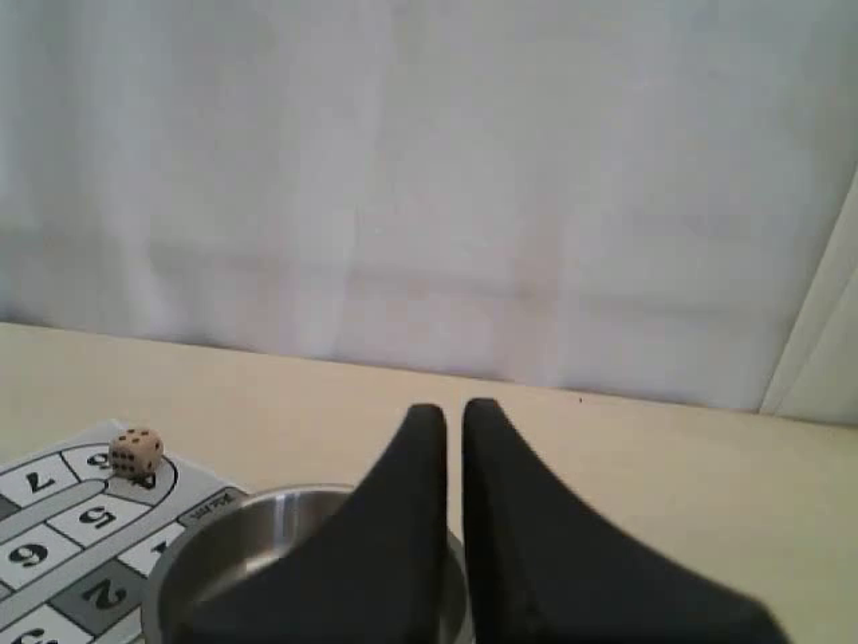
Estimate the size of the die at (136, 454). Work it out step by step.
True span ≈ 3.6 cm
Edges: (136, 428), (136, 476)
Span in pixels = 476 - 428 = 48 px
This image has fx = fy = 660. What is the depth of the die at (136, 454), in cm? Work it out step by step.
Depth = focal length × true span / span in pixels = 660 × 3.6 / 48 = 49.5 cm
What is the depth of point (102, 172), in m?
0.697
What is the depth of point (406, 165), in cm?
67.1
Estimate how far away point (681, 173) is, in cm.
65.5
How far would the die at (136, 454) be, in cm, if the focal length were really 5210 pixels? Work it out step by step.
Depth = focal length × true span / span in pixels = 5210 × 3.6 / 48 = 390.8 cm
